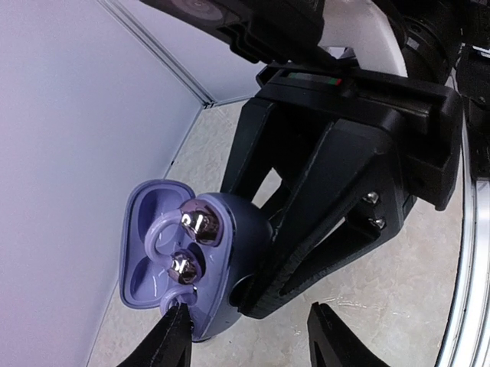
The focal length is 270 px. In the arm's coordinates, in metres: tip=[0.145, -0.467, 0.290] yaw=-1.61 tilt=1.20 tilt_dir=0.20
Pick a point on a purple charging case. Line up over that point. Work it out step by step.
Purple charging case: pixel (230, 261)
Where the gripper would land: (249, 317)
Offset right in the picture ~ 0.009 m (measured parallel to the ground, though from here the point appears left of the landing spot)
Offset up in the picture ~ 0.013 m
Picture right, in the arm's axes = (cos(yaw), sin(yaw)) = (cos(-1.61), sin(-1.61)) = (-0.039, -0.999)
Picture up, in the arm's axes = (-sin(yaw), cos(yaw)) = (0.999, -0.039)
Move = offset right * picture right + offset up * picture up = 0.009 * (-0.039, -0.999) + 0.013 * (0.999, -0.039) = (0.013, -0.009) m
Goal = tip + move = (0.145, -0.467) + (0.013, -0.009) = (0.158, -0.476) m
Length of the move = sqrt(0.013**2 + (-0.009)**2) = 0.016 m
Lined up already (within 0.02 m)? 0.016 < 0.02, so yes
